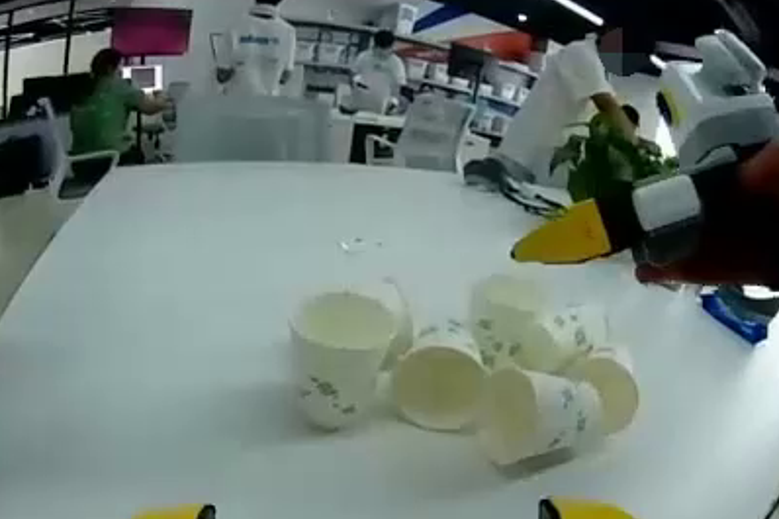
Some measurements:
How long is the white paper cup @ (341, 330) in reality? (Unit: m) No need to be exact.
0.10
